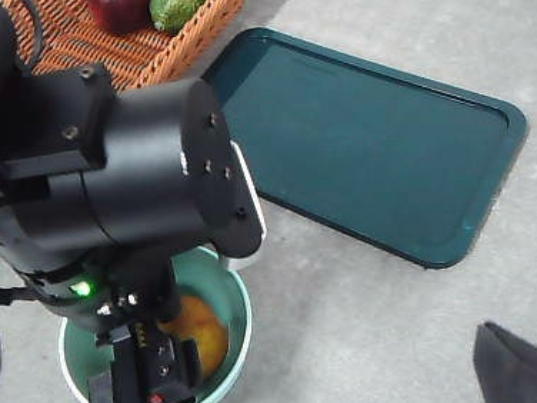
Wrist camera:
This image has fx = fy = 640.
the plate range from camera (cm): 51.9
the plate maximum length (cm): 27.0
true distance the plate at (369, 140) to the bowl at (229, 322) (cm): 19.8
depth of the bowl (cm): 41.3
